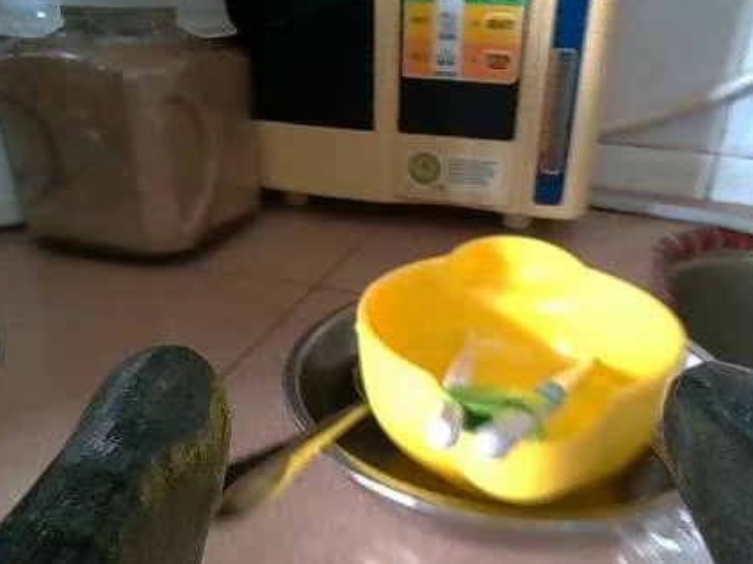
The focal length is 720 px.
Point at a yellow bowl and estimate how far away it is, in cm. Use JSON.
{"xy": [536, 314], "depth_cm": 29.5}
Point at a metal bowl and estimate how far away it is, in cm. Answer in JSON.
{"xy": [323, 388], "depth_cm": 26.8}
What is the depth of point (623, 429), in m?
0.212
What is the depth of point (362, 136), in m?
0.439
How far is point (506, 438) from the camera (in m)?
0.179
